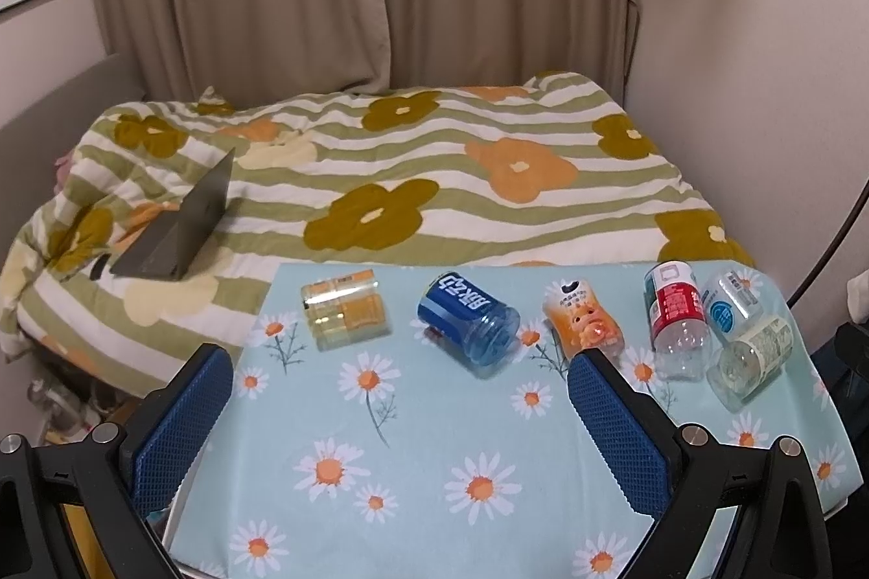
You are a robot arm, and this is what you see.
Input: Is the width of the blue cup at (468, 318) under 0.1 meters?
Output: Yes
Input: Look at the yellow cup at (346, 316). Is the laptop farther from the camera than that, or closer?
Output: farther
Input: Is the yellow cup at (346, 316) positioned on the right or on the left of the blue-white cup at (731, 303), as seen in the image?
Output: left
